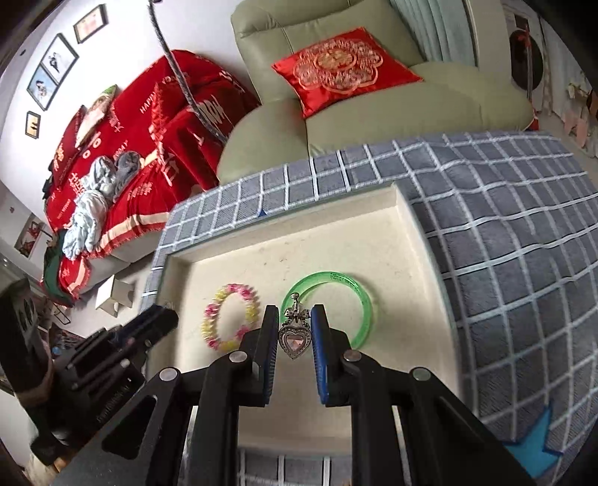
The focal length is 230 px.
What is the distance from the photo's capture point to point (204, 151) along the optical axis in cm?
67.0

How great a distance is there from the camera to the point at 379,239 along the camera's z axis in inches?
7.99

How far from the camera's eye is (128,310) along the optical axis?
4.083ft

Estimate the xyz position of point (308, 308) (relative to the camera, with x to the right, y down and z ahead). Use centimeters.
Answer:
(1.4, 4.6, 19.7)

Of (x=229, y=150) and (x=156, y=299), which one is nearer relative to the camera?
(x=156, y=299)

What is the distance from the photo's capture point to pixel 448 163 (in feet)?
0.686

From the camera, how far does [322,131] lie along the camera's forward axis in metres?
0.523

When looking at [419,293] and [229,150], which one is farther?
[229,150]

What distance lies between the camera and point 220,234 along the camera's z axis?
252 mm

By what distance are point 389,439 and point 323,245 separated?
0.634ft

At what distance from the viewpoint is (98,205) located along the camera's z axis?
0.915 meters

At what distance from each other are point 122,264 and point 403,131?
1.609 meters

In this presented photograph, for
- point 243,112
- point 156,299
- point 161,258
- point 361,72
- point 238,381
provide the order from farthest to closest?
point 243,112
point 361,72
point 161,258
point 156,299
point 238,381

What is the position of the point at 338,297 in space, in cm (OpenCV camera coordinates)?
(3.9, 3.5, 19.1)

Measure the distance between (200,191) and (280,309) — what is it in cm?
74.3

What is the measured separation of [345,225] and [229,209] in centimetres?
18.0

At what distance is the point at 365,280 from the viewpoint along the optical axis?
0.620 ft
